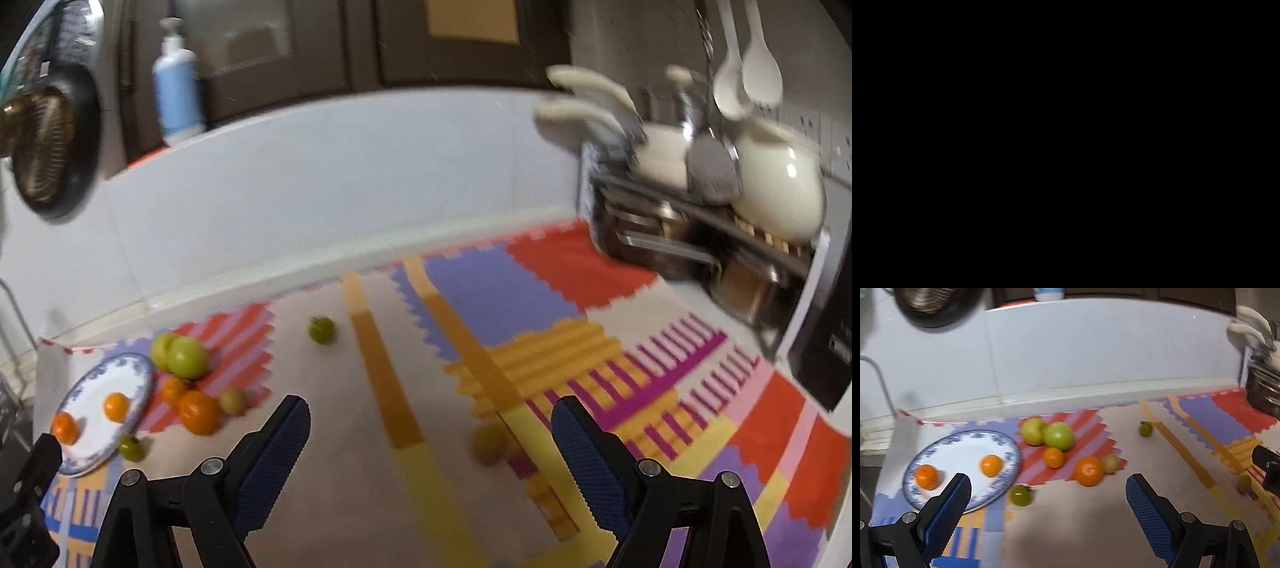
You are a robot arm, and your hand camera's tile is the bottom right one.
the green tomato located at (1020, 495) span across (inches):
1.3
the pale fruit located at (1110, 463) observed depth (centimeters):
27.3
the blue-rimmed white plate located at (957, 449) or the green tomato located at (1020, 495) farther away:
blue-rimmed white plate
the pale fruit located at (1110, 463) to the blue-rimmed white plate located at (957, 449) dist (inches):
11.1
